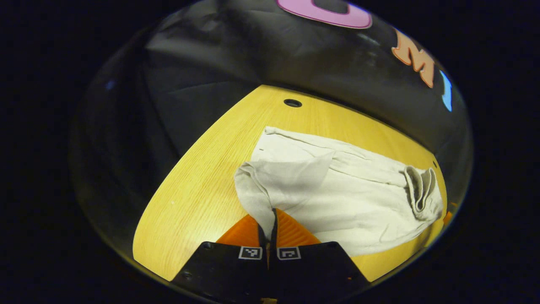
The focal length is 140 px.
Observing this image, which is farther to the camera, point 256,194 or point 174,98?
point 174,98

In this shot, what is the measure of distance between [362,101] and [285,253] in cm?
53.2

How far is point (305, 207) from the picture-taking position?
148 millimetres

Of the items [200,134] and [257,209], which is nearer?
[257,209]

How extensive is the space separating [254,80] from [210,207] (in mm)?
456

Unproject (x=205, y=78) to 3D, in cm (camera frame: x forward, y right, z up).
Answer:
(35.4, -22.1, 29.5)

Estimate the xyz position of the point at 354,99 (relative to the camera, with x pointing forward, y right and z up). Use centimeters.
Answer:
(37.7, 30.2, 22.3)

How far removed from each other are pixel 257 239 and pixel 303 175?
118mm

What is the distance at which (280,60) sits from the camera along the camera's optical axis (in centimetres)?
31.9

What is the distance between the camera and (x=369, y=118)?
0.39m

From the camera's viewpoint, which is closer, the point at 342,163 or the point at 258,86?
the point at 342,163

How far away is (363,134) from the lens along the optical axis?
0.30 m

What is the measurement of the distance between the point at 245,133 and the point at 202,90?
0.33 meters

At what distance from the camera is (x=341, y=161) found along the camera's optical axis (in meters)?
0.21

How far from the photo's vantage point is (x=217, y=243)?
0.07m

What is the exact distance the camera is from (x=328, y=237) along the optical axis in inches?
4.64

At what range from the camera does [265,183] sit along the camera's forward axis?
165 millimetres

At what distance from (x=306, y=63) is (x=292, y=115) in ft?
0.70

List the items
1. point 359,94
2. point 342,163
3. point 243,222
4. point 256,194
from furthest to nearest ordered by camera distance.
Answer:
point 359,94
point 342,163
point 256,194
point 243,222

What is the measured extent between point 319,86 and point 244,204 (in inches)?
17.55

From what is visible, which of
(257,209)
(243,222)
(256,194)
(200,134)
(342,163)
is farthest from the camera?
(200,134)

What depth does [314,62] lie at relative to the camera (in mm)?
298

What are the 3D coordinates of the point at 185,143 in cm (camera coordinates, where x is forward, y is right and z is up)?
(51.5, -37.4, 5.8)
